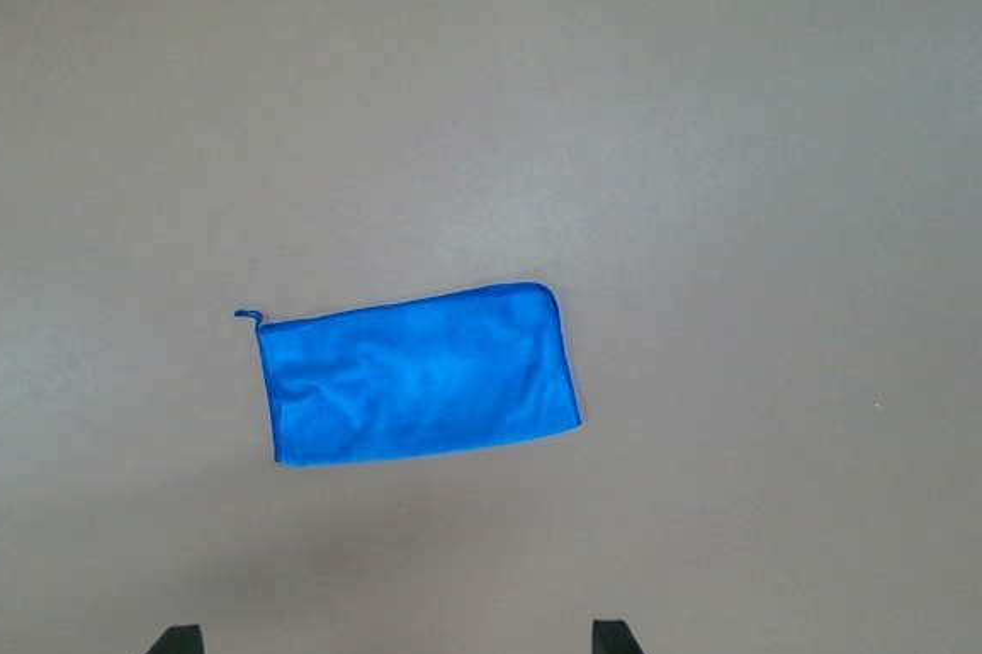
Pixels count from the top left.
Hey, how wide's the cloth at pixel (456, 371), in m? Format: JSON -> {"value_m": 0.147}
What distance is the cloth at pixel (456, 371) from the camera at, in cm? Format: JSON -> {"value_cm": 63.5}
